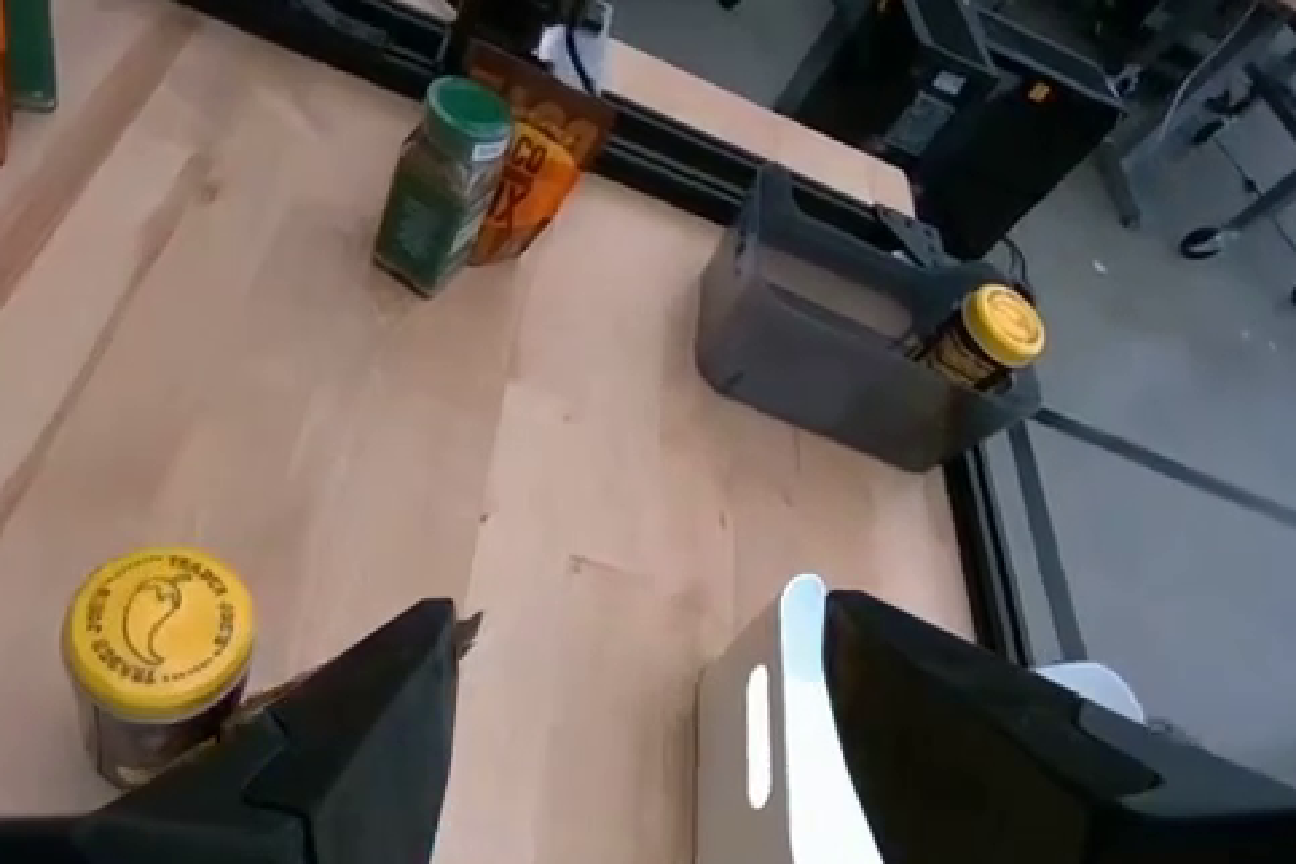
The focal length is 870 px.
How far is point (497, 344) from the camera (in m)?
0.487
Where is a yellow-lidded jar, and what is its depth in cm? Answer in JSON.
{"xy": [156, 637], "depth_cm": 23.4}
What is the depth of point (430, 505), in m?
0.415
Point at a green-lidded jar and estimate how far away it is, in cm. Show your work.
Location: (454, 146)
Edges: (404, 280), (481, 86)
Size in pixels = √((481 − 404)² + (280 − 86)²) = 209 px
True size ≈ 10.8 cm
Distance from the camera = focal length × true size ÷ size in pixels = 870 × 10.8 ÷ 209 = 45.0 cm
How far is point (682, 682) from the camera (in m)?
0.414
